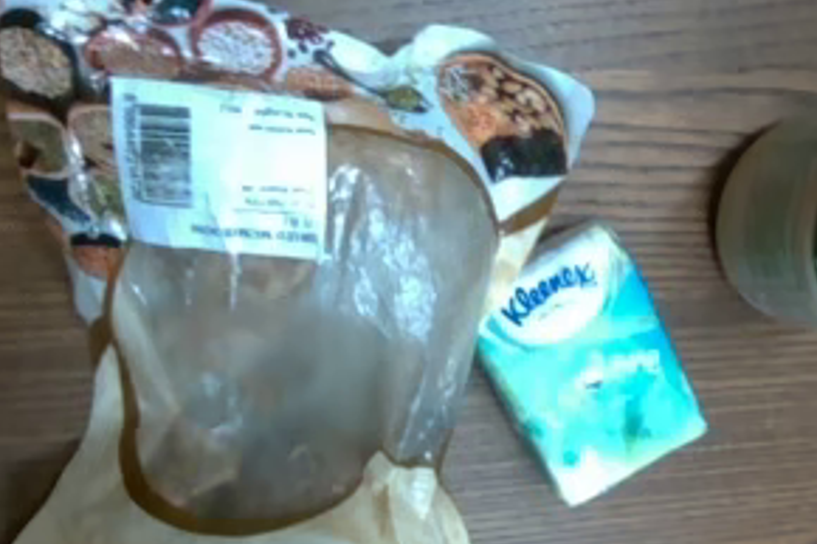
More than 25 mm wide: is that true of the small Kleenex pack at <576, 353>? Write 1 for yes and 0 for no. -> 1
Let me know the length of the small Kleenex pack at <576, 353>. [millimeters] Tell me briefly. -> Somewhere around 73 mm.
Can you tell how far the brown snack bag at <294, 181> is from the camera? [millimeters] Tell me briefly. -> Around 220 mm.
